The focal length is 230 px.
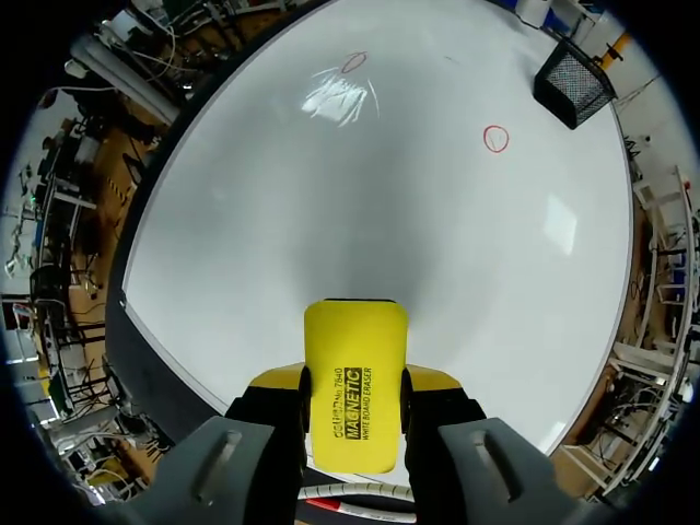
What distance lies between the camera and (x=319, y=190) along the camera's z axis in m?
0.168

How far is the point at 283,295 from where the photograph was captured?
166 mm

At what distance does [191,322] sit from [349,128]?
8.82 inches

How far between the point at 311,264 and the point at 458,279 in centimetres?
10.9

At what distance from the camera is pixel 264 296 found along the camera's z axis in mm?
167

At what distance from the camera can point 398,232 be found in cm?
16.2

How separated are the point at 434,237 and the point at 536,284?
4.03 inches

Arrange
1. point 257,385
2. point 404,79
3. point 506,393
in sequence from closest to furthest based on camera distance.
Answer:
point 257,385 < point 506,393 < point 404,79

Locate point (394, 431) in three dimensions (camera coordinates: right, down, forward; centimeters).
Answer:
(1.8, 7.5, 8.5)

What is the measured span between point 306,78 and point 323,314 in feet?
0.769

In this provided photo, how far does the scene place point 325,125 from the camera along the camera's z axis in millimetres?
171

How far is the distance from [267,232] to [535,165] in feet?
0.824

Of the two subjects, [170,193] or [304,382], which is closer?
[304,382]

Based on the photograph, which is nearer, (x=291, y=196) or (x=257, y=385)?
(x=257, y=385)

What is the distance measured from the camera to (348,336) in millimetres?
94

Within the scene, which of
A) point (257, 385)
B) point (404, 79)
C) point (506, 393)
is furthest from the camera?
point (404, 79)

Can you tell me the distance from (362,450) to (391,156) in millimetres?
193

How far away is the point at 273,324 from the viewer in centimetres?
16.6

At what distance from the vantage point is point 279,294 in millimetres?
167

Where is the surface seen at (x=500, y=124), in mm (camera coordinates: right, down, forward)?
(140, -139, 159)

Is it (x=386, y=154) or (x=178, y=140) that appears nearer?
(x=386, y=154)

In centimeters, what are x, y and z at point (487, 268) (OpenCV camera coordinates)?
(10.0, 0.1, 15.5)

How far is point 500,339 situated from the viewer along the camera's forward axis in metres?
0.152
